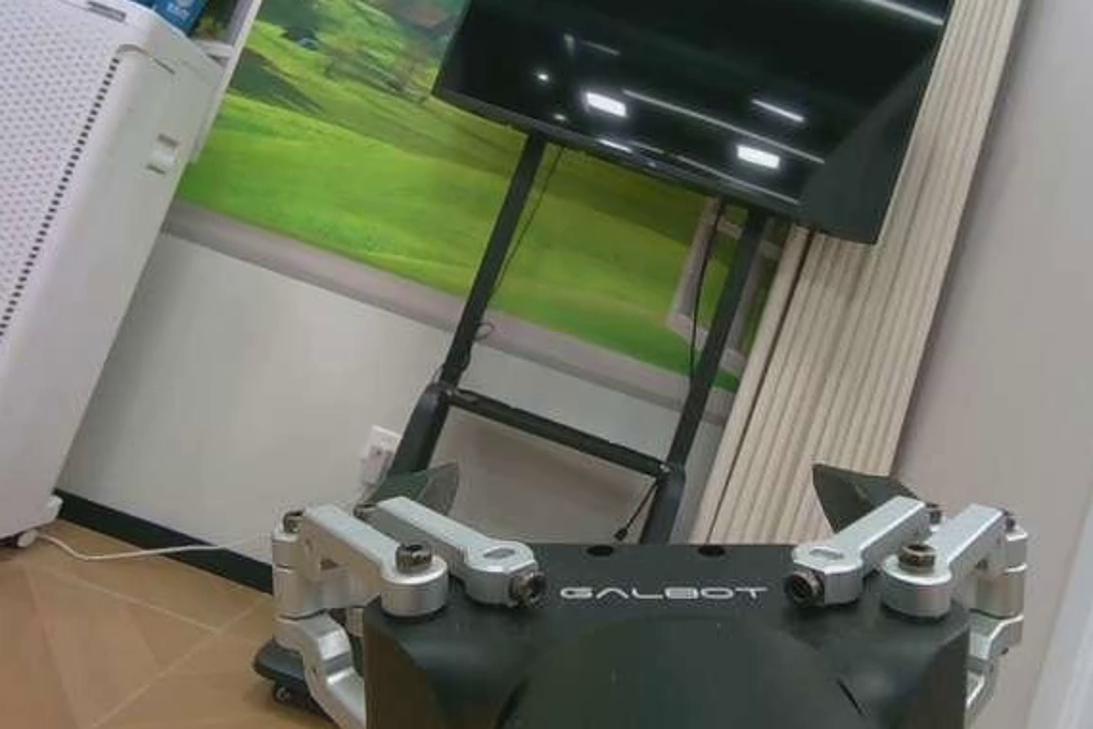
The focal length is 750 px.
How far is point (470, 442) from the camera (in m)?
1.741
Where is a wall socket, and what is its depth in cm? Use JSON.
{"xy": [369, 465], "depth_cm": 169.7}
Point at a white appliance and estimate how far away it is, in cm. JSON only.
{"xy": [104, 91], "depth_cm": 128.9}
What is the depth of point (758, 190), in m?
1.533
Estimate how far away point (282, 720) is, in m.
1.261
